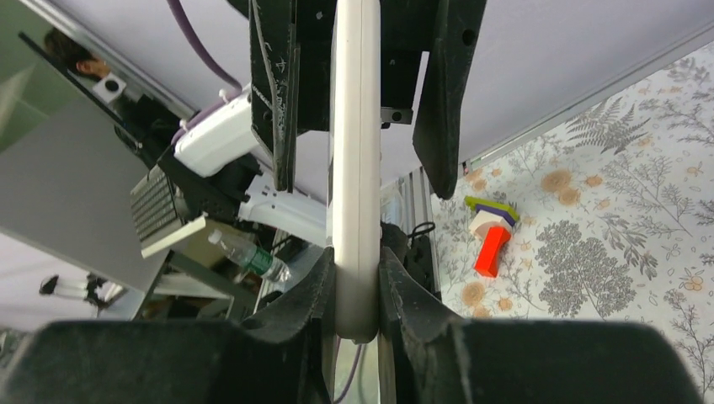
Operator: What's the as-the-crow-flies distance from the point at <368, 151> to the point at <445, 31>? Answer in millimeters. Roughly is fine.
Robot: 87
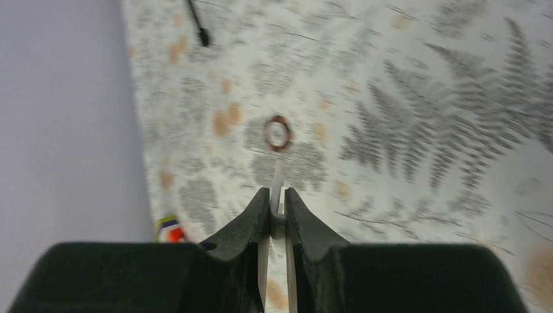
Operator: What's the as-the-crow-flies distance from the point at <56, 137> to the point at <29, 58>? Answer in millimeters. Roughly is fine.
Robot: 176
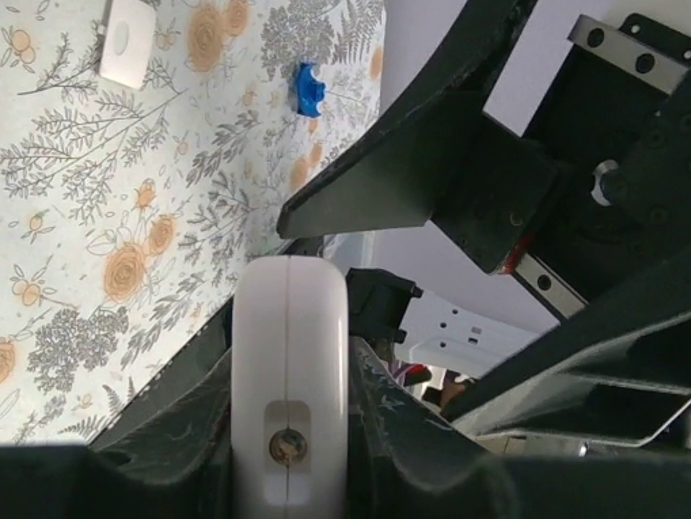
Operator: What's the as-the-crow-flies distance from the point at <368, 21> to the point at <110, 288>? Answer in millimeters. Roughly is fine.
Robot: 453
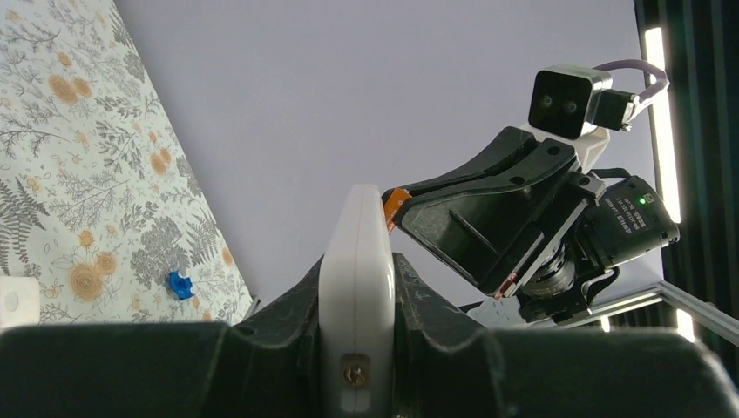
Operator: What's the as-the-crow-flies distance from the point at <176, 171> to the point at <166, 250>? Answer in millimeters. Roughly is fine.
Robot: 183
